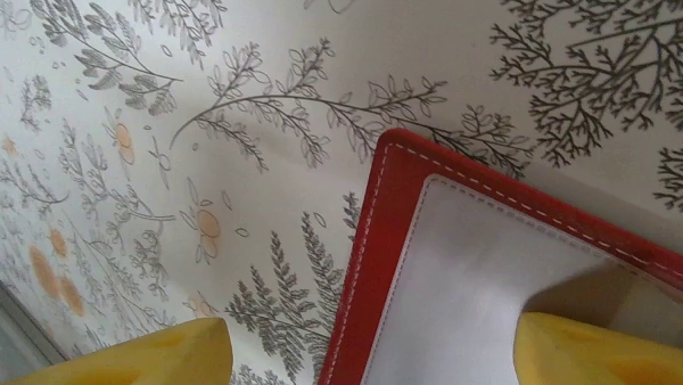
**Which direction, up or down in its own view, must the hand go to point right at the red card holder at pixel (405, 157)?**
up

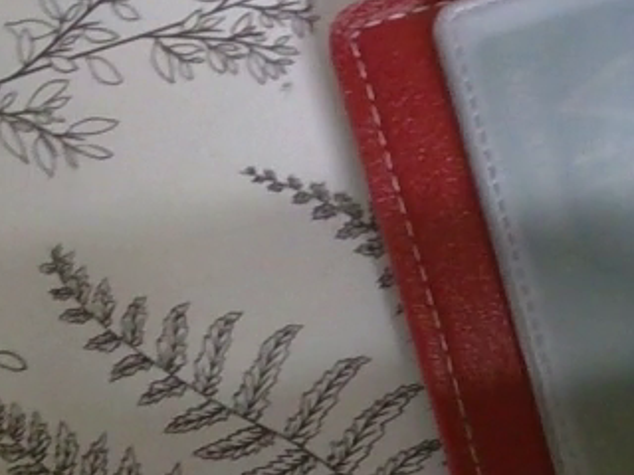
**Which direction, up or down in its own view, must the hand go to point right at the red cover at pixel (426, 206)?**
up

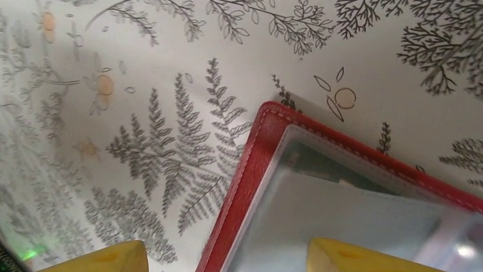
**Which direction, up or down in its own view, must the hand go to point right at the red card holder at pixel (274, 115)?**
up

